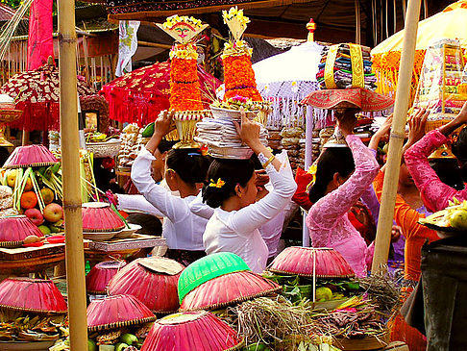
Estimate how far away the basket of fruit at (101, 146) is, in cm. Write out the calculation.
Endpoints: (85, 145), (120, 145)
True span: about 32.7 cm
Span in the image = 120 - 85 = 35 px
Focal length: about 570 px
Distance = focal length * true span / span in the image = 570 * 32.7 / 35 = 532.5 cm
